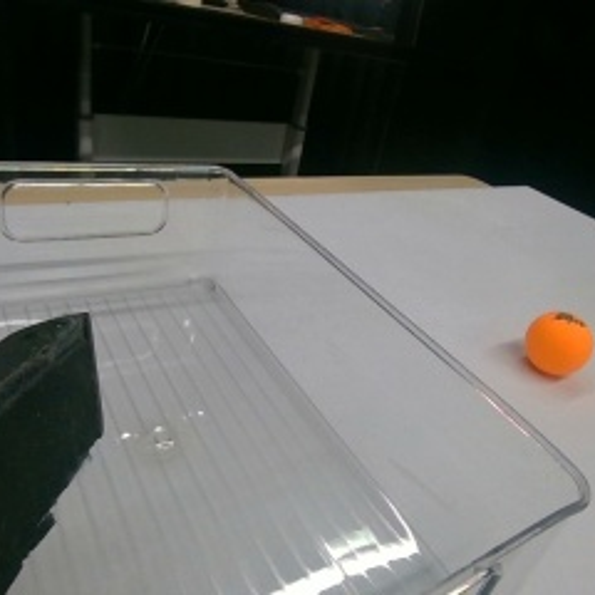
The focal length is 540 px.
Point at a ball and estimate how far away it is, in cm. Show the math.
Pixel: (561, 343)
Edge pixels: (534, 369), (583, 320)
Size in pixels = √((583 − 534)² + (369 − 320)²) = 69 px
Physical size ≈ 4.3 cm
Depth = focal length × physical size / size in pixels = 540 × 4.3 / 69 = 33.7 cm
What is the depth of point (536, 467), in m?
0.170
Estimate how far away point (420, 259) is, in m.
0.465
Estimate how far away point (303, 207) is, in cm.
51.1
